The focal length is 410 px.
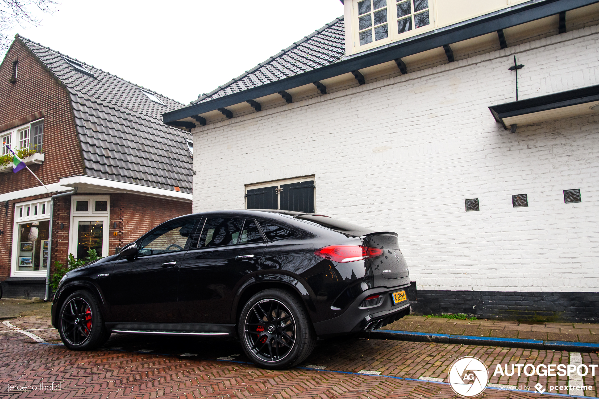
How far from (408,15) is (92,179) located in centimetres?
861

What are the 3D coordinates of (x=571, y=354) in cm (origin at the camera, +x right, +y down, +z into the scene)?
(279, 159, 418)

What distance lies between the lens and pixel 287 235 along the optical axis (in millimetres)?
4105

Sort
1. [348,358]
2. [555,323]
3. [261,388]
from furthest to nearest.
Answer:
[555,323] → [348,358] → [261,388]

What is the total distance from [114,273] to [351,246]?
294 cm

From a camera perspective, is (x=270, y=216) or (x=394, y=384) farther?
(x=270, y=216)

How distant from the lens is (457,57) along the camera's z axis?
666 cm

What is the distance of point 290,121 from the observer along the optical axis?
8.33m

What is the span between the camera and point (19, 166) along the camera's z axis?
463 inches

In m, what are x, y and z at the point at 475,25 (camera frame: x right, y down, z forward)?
(2.65, -2.62, 6.13)

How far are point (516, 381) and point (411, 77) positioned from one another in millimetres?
5125

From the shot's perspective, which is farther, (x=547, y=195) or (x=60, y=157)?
(x=60, y=157)

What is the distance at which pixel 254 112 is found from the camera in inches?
348

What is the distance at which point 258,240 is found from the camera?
166 inches

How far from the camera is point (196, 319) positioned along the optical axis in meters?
4.26

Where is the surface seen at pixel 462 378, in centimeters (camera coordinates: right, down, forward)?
(141, 155, 351)

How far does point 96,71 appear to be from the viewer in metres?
16.5

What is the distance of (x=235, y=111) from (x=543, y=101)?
19.7 ft

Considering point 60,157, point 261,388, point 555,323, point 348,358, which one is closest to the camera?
point 261,388

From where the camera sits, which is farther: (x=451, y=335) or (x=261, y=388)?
(x=451, y=335)

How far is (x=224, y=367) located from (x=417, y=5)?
687 centimetres

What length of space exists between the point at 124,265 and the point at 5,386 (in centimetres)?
159

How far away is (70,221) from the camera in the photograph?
11648 mm
